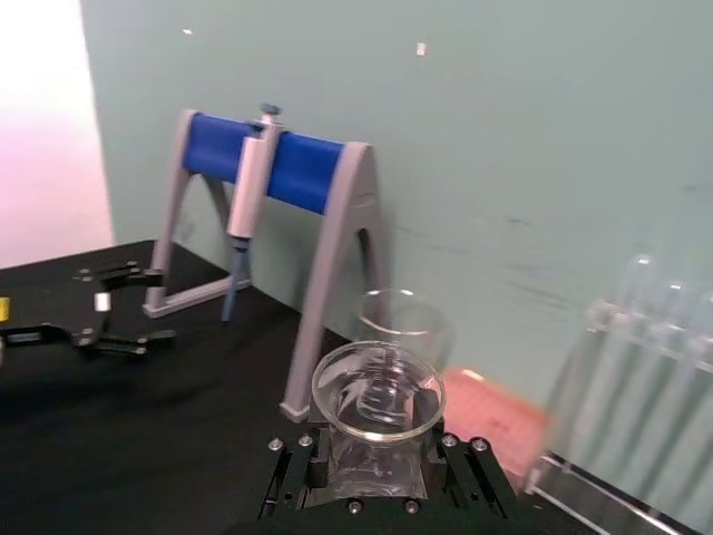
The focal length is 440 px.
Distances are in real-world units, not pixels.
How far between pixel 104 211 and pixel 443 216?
914mm

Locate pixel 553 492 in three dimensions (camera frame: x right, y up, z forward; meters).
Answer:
(0.178, -0.200, 0.388)

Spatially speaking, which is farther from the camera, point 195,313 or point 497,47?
point 195,313

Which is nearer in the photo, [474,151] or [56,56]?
[474,151]

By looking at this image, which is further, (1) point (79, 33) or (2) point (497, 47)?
(1) point (79, 33)

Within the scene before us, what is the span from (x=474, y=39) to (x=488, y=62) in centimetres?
2.5

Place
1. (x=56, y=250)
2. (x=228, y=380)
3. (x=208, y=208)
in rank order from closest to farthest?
(x=228, y=380) < (x=208, y=208) < (x=56, y=250)

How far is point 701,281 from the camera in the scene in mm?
322

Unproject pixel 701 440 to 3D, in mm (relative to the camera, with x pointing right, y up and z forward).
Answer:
(275, -137, 345)

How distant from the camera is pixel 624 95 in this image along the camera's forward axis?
0.32 meters

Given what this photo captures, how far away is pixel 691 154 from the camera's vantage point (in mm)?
307

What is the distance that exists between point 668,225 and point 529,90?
0.15 meters

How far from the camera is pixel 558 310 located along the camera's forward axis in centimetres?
39.9

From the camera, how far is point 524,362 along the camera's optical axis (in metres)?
0.43

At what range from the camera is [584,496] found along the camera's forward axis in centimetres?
38.7

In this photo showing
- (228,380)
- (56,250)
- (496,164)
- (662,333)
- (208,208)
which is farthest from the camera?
(56,250)

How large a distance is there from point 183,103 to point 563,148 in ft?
1.98

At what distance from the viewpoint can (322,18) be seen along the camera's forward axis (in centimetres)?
48.9

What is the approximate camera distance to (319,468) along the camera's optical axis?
137 millimetres

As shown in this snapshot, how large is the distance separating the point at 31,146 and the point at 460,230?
3.009 ft

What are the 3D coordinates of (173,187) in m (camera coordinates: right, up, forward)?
(-0.230, 0.102, 0.558)

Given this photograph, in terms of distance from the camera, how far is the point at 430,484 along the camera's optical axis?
0.467ft

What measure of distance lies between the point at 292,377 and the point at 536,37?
1.227ft
